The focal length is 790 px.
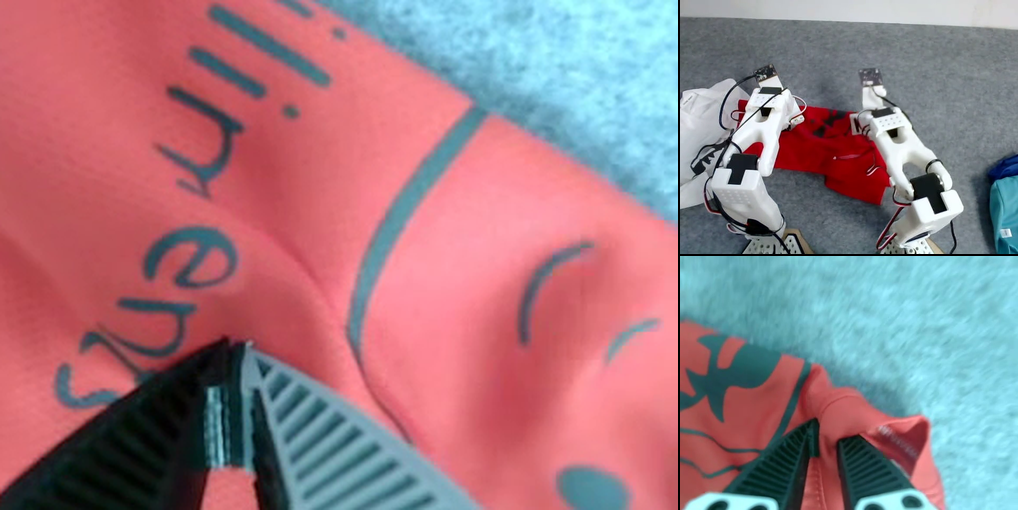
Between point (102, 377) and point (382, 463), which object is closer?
point (382, 463)

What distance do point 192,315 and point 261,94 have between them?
1.46 inches

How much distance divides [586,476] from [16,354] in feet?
0.327

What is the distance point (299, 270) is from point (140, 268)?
2.5 cm

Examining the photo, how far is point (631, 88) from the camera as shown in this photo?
0.121 m

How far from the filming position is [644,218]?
12.6 centimetres

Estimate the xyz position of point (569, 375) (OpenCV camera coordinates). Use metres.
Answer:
(0.037, 0.019, 0.134)

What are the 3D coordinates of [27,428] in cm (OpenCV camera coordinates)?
(-5.4, 3.0, 13.5)

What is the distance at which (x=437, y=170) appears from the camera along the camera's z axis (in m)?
0.120

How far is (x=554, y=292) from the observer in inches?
5.10

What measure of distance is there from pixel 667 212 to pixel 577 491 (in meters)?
0.050

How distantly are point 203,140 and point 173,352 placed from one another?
0.119 feet

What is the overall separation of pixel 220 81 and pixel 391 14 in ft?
0.089

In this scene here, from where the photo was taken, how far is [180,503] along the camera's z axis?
0.331 ft

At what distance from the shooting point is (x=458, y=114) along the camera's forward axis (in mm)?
118

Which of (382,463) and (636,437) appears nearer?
(382,463)

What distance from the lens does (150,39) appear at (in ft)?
0.371

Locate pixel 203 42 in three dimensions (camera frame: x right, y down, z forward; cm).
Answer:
(-2.0, -3.1, 11.3)

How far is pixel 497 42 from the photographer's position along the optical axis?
120 millimetres

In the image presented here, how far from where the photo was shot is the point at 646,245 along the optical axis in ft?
0.419
